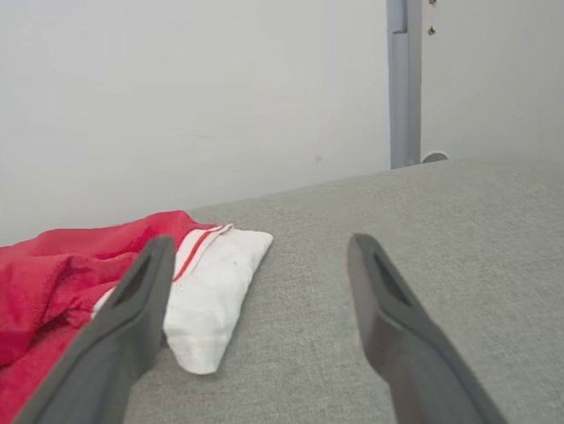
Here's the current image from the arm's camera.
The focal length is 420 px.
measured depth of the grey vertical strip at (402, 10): 538 millimeters
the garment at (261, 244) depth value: 308 millimeters
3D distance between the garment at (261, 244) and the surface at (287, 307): 56 millimeters
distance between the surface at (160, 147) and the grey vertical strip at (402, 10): 357 millimeters
